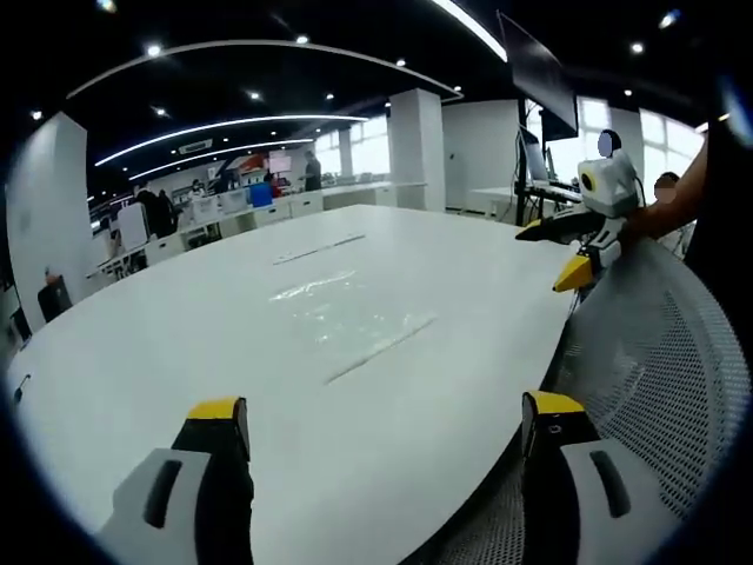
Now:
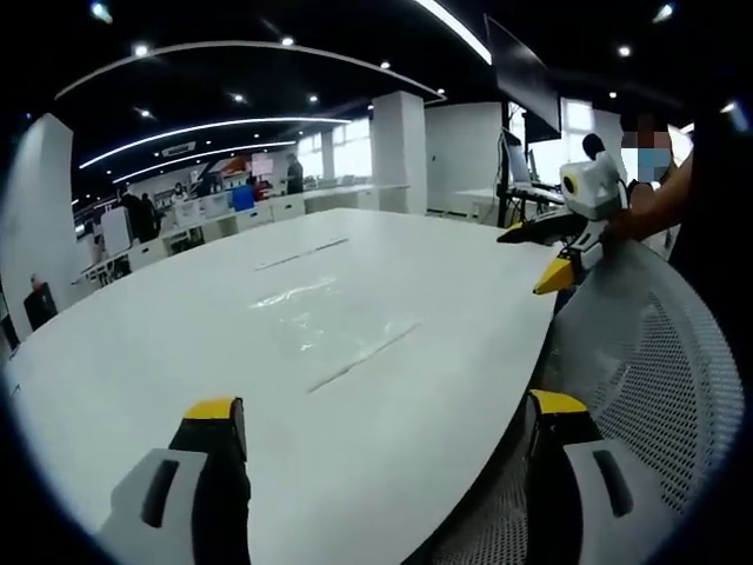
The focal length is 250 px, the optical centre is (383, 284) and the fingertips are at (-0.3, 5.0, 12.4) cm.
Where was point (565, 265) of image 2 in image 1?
[584, 262]
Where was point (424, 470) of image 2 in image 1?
[434, 464]
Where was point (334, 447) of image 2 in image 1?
[346, 440]
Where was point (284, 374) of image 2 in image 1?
[298, 367]
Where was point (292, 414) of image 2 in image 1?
[305, 407]
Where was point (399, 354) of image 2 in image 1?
[415, 349]
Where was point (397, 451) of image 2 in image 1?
[408, 445]
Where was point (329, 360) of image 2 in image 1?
[345, 353]
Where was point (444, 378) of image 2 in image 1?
[459, 373]
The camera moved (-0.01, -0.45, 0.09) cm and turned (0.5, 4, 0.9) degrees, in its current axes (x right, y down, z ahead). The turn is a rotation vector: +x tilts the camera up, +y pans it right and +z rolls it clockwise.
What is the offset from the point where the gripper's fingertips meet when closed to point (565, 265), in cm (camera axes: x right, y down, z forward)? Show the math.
Same point in image 1: (584, 262)
Lens distortion: too large to triangulate
Estimated depth ≈ 20.3 cm
Right of the camera ≈ 18.3 cm
Down from the camera ≈ -1.9 cm
Offset = (right, down, depth) − fingertips = (18.3, -1.9, 20.3) − (-0.3, 5.0, 12.4) = (18.6, -6.9, 7.9) cm
If I closed now, would that point be between the fingertips? no
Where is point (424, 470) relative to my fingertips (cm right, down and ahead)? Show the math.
Same point in image 1: (434, 464)
Lens distortion: too large to triangulate
Estimated depth ≈ 15.1 cm
Right of the camera ≈ 3.1 cm
Down from the camera ≈ 14.3 cm
Offset = (right, down, depth) − fingertips = (3.1, 14.3, 15.1) − (-0.3, 5.0, 12.4) = (3.4, 9.3, 2.7) cm
If I closed now, would that point be between the fingertips? no
